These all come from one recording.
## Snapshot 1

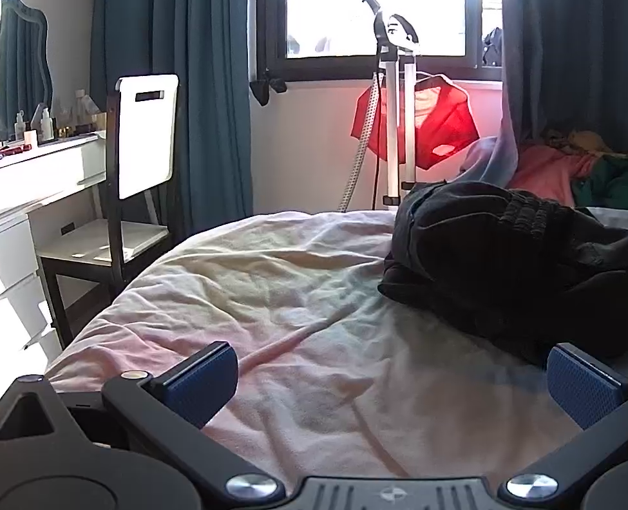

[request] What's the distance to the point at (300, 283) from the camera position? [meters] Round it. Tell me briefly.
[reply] Maybe 0.60 meters.
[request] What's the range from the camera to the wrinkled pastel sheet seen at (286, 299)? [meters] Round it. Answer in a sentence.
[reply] The camera is 0.57 meters from the wrinkled pastel sheet seen at (286, 299).
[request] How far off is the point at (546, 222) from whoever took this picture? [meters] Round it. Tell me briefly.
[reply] About 0.48 meters from the camera.
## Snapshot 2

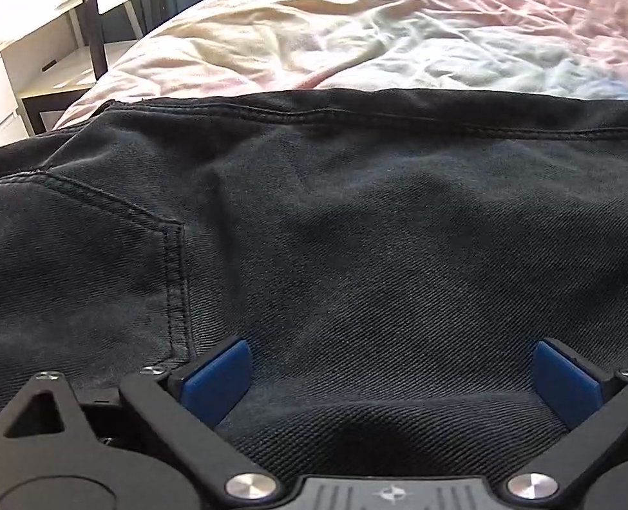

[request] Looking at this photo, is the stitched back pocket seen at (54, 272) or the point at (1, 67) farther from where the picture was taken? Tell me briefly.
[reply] The point at (1, 67) is further.
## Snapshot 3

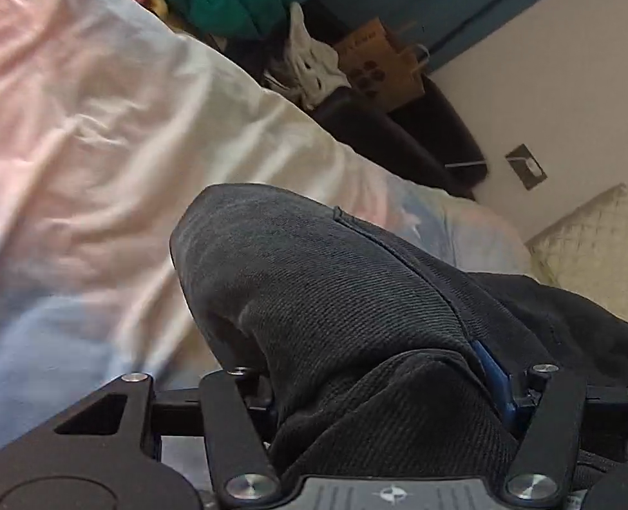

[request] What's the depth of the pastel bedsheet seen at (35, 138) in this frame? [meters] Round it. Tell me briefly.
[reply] Estimated at 0.35 meters.
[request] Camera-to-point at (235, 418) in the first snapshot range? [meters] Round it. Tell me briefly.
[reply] I'd estimate 0.38 meters.
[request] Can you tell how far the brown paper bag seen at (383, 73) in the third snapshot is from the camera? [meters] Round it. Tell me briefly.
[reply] It's about 1.52 meters away.
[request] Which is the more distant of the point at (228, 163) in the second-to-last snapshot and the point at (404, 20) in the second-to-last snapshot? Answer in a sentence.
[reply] The farther one is the point at (404, 20) in the second-to-last snapshot.
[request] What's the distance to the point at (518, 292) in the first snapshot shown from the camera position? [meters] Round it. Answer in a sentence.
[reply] The point at (518, 292) in the first snapshot shown sits about 0.44 meters away.
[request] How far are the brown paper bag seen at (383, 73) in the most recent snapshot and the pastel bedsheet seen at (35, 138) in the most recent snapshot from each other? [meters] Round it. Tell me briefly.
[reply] The distance is about 1.36 meters.
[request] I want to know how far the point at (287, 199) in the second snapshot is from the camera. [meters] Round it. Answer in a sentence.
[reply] The point at (287, 199) in the second snapshot sits about 0.21 meters away.
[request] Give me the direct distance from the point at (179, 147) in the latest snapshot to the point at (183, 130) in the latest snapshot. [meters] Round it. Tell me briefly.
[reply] It comes to 0.03 meters.
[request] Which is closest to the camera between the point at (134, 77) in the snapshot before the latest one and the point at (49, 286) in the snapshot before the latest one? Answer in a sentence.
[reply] I'd say the point at (49, 286) in the snapshot before the latest one.
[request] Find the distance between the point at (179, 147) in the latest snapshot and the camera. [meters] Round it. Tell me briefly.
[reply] Close to 0.48 meters.
